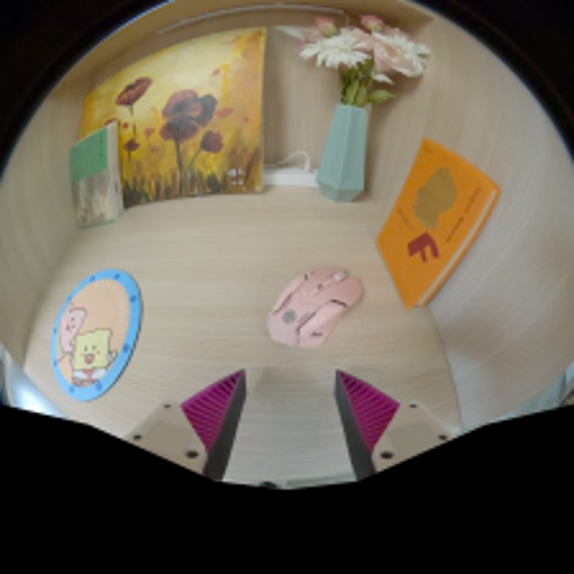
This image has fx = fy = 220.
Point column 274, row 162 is 36 mm above the shelf.
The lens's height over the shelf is 214 mm.
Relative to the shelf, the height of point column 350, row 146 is 125 mm.
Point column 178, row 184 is 37 mm above the shelf.
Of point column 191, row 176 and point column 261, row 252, point column 191, row 176 is higher.
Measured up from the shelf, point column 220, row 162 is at 74 mm.
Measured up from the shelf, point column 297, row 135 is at 105 mm.
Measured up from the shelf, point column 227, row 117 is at 165 mm.
